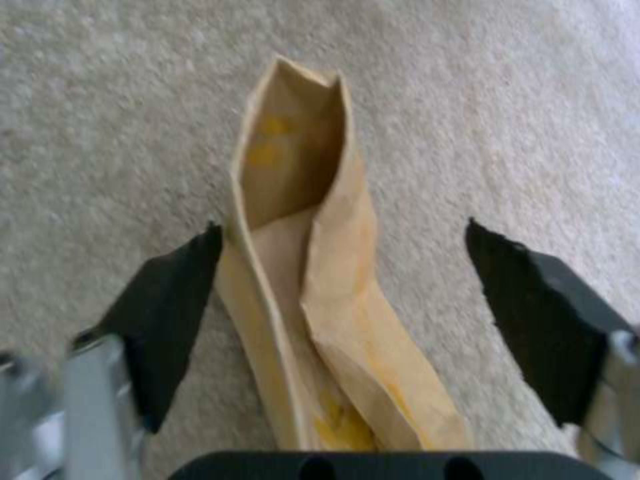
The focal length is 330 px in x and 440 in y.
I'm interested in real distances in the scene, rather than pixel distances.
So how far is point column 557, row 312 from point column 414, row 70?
about 0.243 m
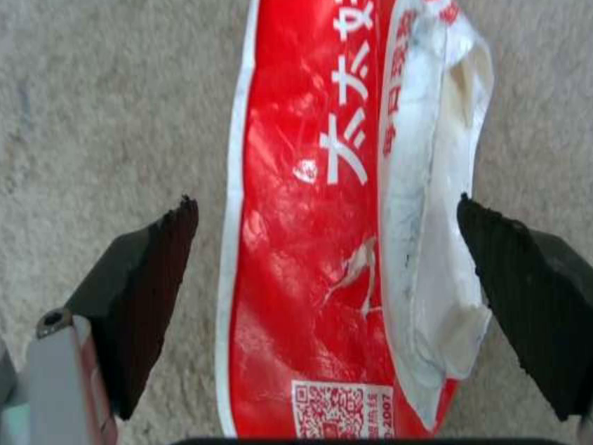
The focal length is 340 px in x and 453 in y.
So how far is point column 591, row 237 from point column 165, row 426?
about 0.184 m
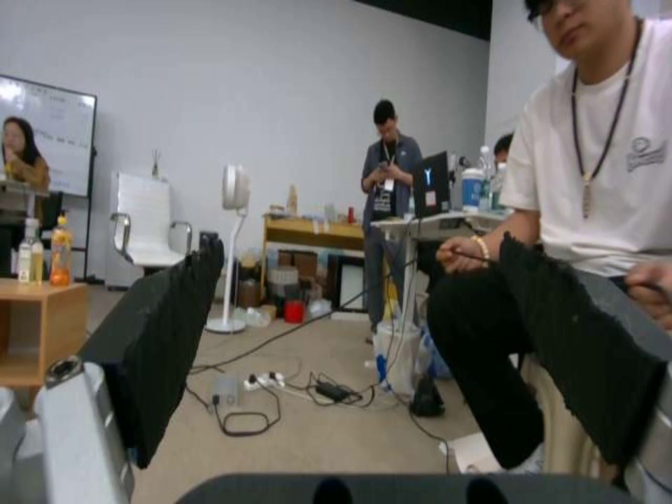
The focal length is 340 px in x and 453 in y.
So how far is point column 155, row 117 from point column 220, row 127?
about 0.738 m
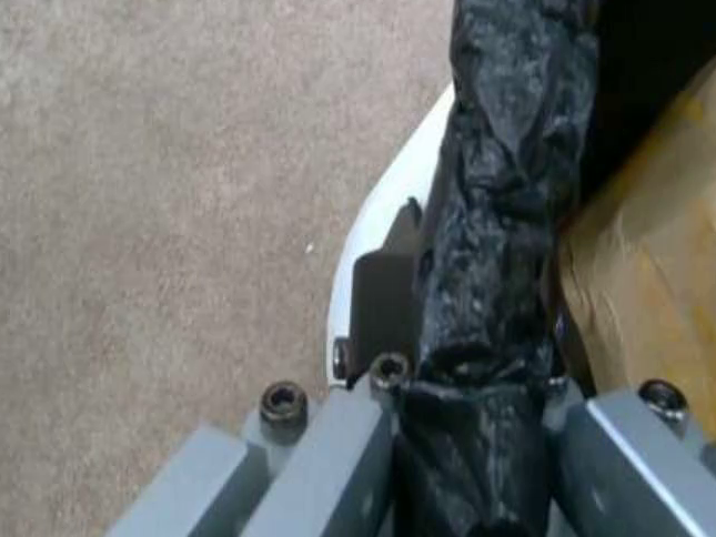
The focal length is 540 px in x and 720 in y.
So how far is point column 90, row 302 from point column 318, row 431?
about 0.371 m
